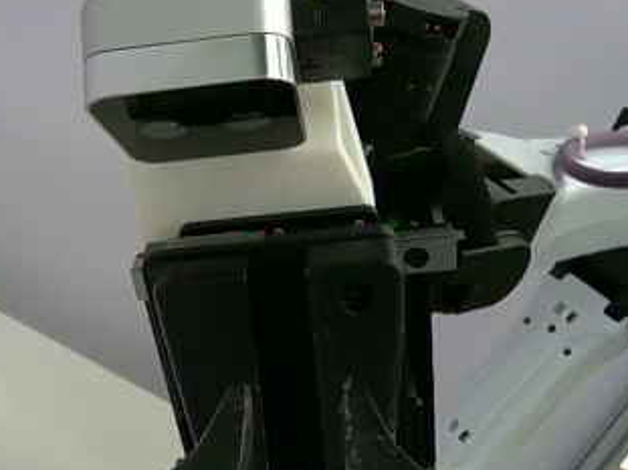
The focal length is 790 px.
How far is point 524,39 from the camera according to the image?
73.6 cm

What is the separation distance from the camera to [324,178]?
18.6cm

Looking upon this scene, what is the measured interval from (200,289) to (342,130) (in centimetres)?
4.9

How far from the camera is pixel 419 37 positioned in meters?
0.24

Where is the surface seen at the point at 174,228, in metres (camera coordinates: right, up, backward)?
(-0.034, 0.001, -0.192)

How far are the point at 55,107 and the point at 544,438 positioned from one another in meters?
0.61

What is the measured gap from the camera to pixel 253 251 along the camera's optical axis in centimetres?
18.1

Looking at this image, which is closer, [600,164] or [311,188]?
[311,188]

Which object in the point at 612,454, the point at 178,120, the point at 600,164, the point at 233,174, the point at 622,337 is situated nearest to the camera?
the point at 178,120

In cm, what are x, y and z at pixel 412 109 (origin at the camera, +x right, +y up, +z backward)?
(3.0, 3.8, -24.8)

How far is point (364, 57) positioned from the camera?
16.8cm

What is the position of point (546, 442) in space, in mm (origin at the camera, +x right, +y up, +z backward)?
(250, -224, -836)

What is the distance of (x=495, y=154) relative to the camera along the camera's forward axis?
0.35 metres

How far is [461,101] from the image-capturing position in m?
0.28

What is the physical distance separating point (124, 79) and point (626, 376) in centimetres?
77.3

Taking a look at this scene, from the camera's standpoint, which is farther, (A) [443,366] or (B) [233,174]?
(A) [443,366]

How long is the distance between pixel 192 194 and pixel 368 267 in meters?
0.05

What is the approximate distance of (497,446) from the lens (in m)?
0.51

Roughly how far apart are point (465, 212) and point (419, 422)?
0.357 feet

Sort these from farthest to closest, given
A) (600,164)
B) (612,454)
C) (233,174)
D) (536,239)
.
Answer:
1. (612,454)
2. (600,164)
3. (536,239)
4. (233,174)

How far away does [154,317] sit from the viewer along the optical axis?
0.18 m

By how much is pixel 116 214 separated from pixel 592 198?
0.55 m

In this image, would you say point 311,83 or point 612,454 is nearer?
point 311,83
